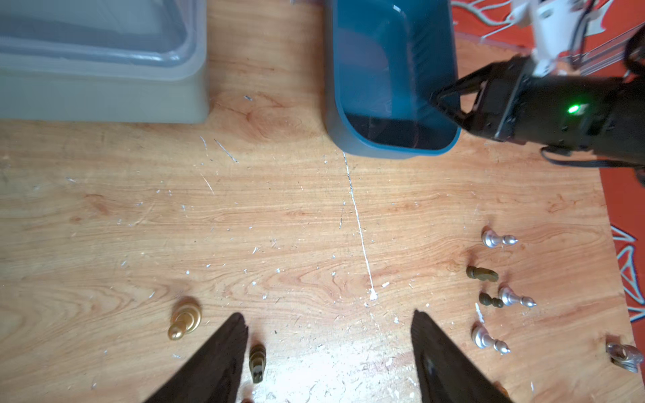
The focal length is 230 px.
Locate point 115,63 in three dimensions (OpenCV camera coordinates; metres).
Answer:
(-0.119, -0.070, 0.127)

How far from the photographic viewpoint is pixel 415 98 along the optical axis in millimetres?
329

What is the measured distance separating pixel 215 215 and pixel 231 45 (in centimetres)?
18.2

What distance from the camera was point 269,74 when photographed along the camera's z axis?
0.268 m

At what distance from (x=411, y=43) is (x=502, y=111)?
0.622 ft

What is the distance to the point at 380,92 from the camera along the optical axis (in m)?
0.317

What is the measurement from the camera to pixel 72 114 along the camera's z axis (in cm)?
18.3

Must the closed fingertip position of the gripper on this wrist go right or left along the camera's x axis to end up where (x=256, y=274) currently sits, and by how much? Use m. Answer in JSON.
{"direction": "left", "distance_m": 0.073}

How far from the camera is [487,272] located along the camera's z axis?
0.984 ft

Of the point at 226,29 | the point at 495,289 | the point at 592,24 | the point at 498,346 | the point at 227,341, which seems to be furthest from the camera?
the point at 495,289

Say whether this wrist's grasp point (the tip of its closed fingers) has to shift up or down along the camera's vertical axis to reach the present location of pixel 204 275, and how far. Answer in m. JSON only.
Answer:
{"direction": "down", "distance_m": 0.024}

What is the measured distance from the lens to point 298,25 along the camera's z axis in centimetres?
28.8

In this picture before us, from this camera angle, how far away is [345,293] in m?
0.264

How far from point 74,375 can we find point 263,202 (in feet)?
0.663

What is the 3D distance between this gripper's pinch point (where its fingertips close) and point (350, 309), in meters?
0.186

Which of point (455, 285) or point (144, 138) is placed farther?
point (455, 285)

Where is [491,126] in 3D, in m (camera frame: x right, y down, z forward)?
(0.163, -0.064, 0.223)

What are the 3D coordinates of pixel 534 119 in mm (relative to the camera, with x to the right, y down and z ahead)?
(189, -64, 203)

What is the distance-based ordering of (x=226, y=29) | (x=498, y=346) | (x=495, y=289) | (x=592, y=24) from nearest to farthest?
(x=592, y=24) → (x=226, y=29) → (x=498, y=346) → (x=495, y=289)

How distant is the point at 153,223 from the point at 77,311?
8.5 cm

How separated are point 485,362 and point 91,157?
517 millimetres

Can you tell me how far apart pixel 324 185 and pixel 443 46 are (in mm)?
232

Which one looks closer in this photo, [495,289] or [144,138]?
[144,138]

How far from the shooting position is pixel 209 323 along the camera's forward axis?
22.0 centimetres

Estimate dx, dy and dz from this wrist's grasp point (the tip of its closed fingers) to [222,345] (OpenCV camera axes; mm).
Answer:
(-34, -4, -21)

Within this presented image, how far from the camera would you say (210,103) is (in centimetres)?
24.3
